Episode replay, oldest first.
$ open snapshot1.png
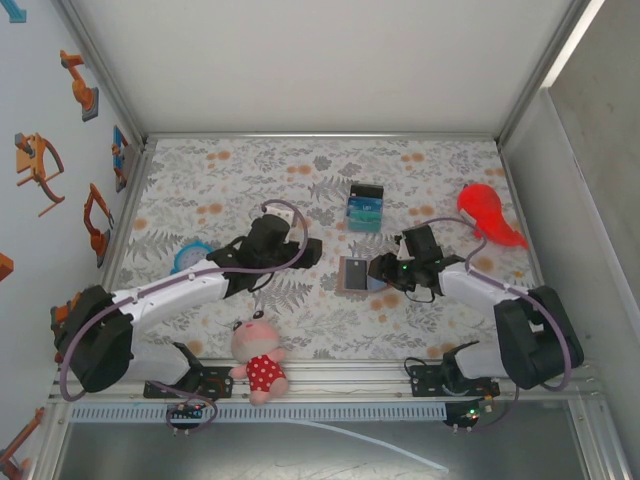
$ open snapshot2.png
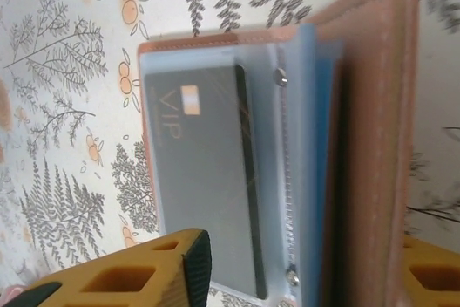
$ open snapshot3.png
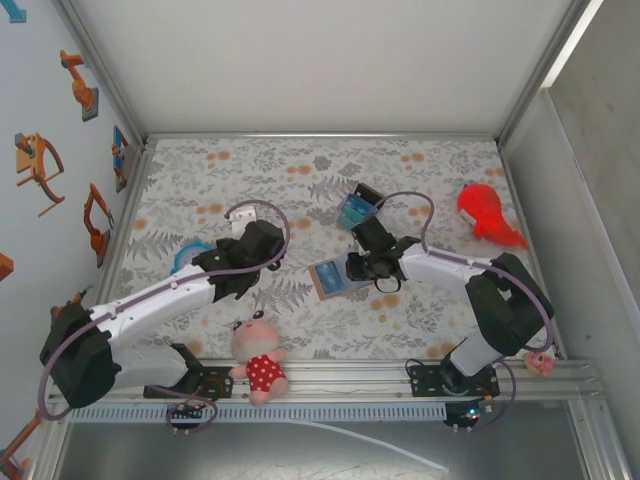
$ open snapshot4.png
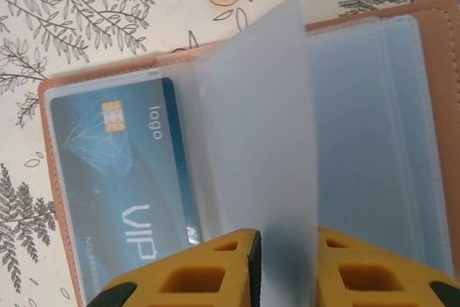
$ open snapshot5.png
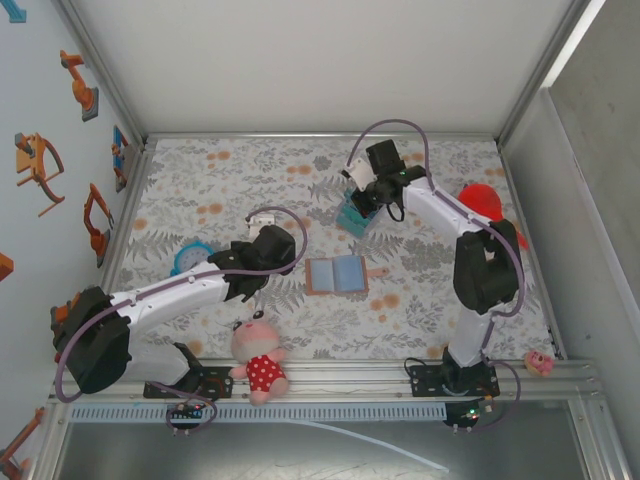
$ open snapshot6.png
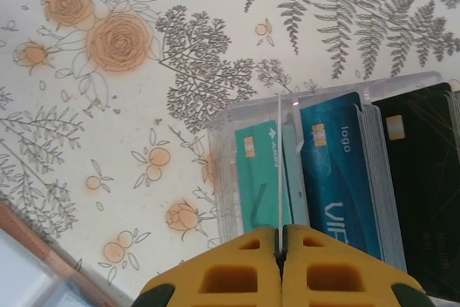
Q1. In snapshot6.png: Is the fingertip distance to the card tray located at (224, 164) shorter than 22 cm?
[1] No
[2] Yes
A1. 2

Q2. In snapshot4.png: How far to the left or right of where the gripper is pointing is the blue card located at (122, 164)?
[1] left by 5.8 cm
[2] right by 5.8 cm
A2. 1

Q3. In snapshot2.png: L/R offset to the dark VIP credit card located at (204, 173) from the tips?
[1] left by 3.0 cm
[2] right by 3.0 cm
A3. 1

